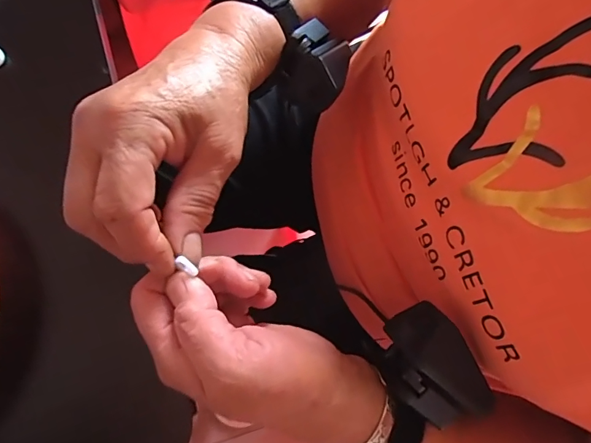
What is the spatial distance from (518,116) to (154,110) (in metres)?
0.153

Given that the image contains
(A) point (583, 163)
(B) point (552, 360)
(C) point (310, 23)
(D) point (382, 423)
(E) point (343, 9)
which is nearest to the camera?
(A) point (583, 163)

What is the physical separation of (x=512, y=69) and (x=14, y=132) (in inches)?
12.85

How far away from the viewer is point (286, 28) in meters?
0.263

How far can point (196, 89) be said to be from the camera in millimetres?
203

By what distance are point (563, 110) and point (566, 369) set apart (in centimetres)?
10.6

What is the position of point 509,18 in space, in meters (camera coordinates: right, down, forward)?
(0.088, -0.084, 0.180)

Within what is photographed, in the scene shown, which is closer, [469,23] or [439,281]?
[469,23]

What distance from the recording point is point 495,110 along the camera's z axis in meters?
0.187

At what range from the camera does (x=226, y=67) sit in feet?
0.731

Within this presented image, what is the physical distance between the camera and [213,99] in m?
0.207

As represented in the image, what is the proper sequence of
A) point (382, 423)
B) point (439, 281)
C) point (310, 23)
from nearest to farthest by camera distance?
point (382, 423) < point (439, 281) < point (310, 23)

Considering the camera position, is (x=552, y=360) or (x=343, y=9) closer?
(x=552, y=360)

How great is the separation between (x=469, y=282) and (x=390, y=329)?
0.151 feet

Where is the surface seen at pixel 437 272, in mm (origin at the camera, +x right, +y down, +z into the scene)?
(76, 27, 235)

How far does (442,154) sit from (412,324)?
0.278ft

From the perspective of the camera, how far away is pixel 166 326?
20.6cm

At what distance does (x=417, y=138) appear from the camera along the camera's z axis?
227mm

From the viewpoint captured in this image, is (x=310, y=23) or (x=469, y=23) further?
(x=310, y=23)

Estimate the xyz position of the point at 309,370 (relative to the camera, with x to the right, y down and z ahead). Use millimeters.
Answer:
(6, 68, 200)

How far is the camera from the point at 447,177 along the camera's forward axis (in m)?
0.211

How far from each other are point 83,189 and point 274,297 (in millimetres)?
117

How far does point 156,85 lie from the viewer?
0.640 ft
